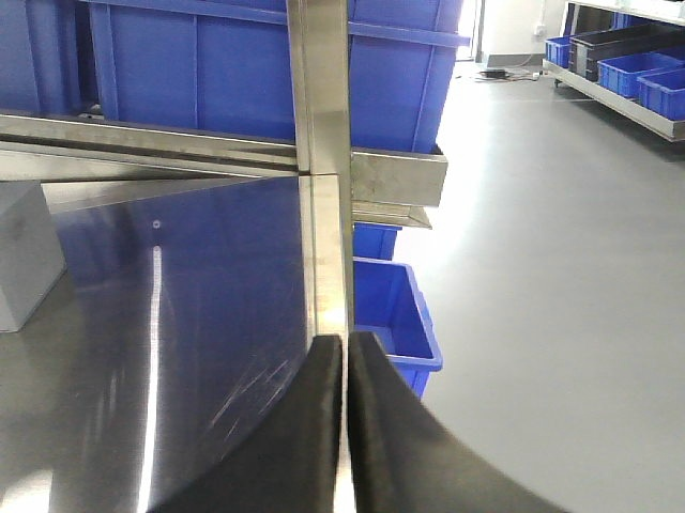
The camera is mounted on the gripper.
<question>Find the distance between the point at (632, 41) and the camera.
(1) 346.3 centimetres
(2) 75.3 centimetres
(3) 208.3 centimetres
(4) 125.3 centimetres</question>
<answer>(1) 346.3 centimetres</answer>
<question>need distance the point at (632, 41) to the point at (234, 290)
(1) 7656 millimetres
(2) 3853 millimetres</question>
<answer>(2) 3853 millimetres</answer>
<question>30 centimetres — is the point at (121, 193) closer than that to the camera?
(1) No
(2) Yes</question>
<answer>(1) No</answer>
